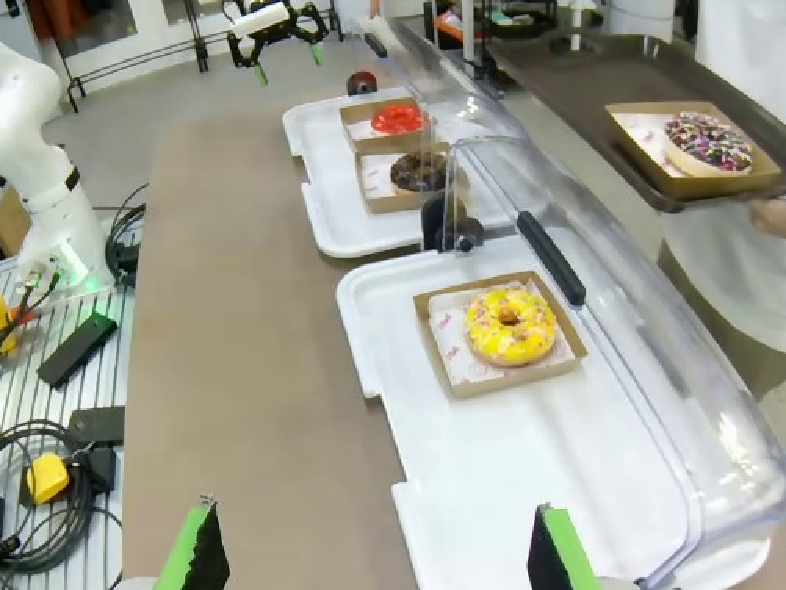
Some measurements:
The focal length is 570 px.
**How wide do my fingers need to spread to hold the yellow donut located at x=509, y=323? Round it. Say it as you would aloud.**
Nine centimetres

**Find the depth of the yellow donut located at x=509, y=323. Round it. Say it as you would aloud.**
Fifty-seven centimetres

